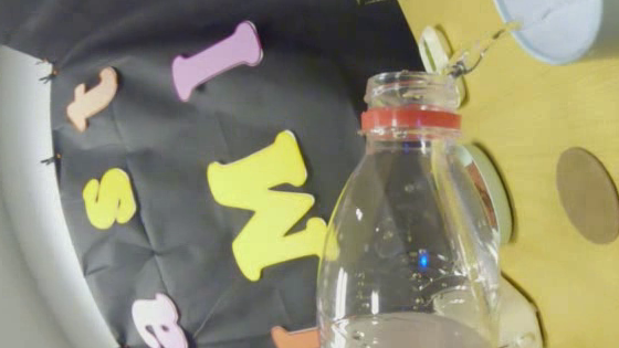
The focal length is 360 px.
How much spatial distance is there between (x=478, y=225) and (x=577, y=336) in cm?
50.4

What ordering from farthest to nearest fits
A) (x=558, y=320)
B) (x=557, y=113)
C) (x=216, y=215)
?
1. (x=216, y=215)
2. (x=558, y=320)
3. (x=557, y=113)

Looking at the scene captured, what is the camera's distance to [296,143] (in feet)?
2.926

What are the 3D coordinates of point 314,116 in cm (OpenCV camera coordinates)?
(0.8, -16.0, 87.7)

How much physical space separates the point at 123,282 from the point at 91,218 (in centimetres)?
29.8

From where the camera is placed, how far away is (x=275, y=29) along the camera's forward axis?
0.924 m

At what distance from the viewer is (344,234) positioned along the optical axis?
10.4cm

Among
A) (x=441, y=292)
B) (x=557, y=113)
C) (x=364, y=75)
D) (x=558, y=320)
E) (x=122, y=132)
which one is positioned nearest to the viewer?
(x=441, y=292)

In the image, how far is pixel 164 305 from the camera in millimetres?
1071

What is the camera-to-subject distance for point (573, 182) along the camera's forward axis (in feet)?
1.028

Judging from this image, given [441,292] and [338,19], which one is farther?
[338,19]

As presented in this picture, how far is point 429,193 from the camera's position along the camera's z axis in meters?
0.096

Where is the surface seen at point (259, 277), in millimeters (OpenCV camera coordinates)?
(-145, 311, 933)

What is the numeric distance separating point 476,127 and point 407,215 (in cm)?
55.3

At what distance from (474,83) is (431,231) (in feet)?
1.642

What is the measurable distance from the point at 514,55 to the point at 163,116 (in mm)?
979

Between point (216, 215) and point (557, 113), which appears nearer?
point (557, 113)

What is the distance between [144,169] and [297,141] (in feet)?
1.782

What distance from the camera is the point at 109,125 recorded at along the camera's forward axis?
113.9cm

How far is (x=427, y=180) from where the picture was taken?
97 millimetres

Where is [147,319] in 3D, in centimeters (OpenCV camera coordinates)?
(-61.3, 55.3, 110.5)

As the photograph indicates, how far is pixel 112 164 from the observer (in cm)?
113.9

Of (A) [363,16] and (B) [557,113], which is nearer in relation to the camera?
(B) [557,113]
